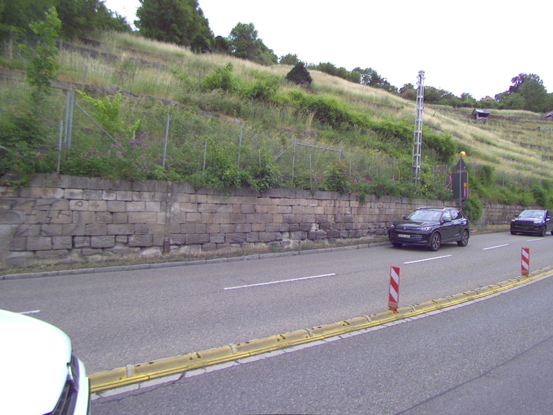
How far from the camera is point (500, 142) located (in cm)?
5372

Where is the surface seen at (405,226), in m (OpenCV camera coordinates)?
(5.33, 0.75, 13.95)

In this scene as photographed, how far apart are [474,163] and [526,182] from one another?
10.2m

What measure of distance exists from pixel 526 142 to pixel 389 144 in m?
59.5

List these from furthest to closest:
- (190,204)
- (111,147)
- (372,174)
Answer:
(372,174)
(190,204)
(111,147)

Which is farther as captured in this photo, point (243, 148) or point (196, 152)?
point (196, 152)

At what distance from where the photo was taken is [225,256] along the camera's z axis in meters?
10.2

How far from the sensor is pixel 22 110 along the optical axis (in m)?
9.04

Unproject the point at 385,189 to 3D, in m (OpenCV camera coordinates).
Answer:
(5.33, -0.85, 16.52)

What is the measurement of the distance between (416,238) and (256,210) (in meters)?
6.80

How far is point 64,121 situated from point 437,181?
20.8 m

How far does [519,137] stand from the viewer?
67409 mm

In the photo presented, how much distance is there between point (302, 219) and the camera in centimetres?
1252

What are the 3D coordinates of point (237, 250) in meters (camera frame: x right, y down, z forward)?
(-1.24, 1.30, 10.80)

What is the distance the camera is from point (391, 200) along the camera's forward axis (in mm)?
16107

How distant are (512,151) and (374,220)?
150 ft

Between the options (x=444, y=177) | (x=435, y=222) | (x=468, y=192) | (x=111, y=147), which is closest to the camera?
(x=111, y=147)

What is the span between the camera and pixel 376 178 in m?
15.4

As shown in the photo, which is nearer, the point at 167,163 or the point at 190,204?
the point at 190,204

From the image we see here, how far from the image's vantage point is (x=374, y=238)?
14.6 m

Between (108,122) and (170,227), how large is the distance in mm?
3352

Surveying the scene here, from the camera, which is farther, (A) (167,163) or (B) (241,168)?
(B) (241,168)

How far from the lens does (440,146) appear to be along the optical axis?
25612 millimetres
